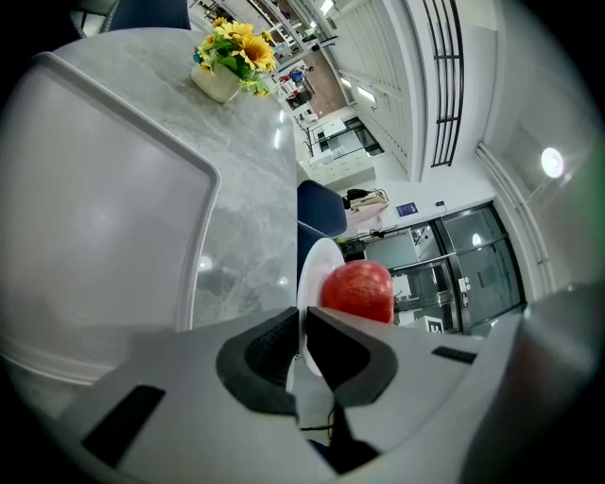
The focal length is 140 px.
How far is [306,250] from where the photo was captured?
467mm

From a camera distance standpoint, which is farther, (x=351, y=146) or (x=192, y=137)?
(x=351, y=146)

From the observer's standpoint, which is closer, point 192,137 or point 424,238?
point 192,137

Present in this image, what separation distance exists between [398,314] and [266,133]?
361.9 centimetres

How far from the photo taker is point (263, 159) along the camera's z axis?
0.35 metres

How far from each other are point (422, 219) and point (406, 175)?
1.31 m

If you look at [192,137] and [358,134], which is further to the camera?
[358,134]

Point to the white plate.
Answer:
(318, 269)

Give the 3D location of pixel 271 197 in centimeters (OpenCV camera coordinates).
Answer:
(-7.3, -10.7, 34.4)

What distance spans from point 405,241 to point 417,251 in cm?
36.9

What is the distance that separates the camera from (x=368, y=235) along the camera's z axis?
289.6 cm

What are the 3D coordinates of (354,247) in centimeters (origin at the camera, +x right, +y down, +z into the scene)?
(122.3, 16.9, 319.9)

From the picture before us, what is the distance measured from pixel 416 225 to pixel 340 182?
219.9 centimetres

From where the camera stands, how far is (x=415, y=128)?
1.80m

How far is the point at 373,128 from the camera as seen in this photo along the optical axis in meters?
4.15

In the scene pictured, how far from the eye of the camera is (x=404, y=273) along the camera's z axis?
2.73 metres

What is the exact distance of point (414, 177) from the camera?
111.78 inches

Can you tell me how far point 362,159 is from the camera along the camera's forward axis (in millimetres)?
3385
